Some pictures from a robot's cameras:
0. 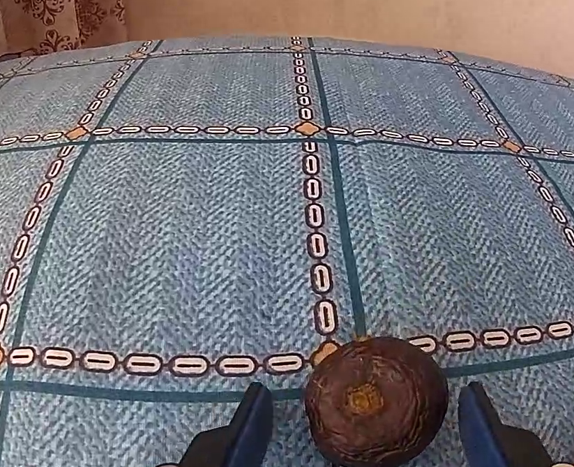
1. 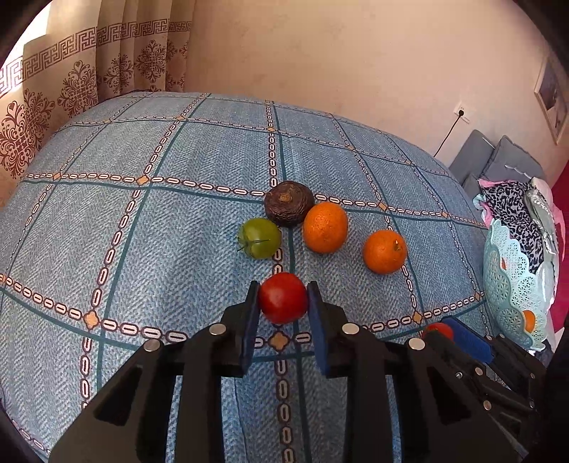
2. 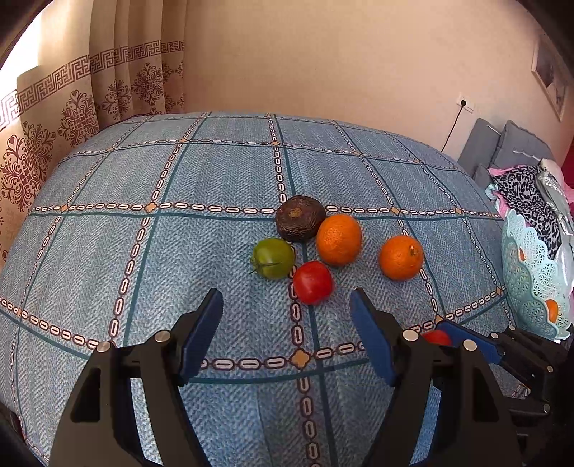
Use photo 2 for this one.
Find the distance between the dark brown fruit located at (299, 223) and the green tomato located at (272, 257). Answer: Somewhere around 4 cm.
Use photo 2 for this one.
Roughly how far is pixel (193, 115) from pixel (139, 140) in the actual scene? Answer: Around 13 cm, point to point.
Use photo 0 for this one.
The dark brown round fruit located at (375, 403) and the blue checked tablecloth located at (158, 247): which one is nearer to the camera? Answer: Should be the dark brown round fruit.
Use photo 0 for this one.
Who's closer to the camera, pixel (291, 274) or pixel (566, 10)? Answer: Pixel (291, 274) is closer.
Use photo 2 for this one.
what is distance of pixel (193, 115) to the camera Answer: 35 cm from the camera.
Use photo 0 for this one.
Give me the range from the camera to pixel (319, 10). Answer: 88 cm or so.
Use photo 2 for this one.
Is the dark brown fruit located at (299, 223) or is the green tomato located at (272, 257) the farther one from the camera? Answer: The dark brown fruit is the more distant one.
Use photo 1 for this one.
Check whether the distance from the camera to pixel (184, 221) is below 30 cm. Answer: Yep
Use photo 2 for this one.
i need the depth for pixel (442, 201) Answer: That's 26 cm.
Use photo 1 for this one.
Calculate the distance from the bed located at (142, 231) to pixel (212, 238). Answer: Roughly 6 cm.
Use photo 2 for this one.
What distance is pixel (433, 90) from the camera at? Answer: I'd estimate 80 cm.
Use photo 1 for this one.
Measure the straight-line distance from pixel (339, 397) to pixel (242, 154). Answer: My estimate is 24 cm.
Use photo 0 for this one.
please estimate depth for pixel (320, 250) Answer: Estimated at 17 cm.
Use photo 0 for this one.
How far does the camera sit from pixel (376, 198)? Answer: The depth is 19 cm.
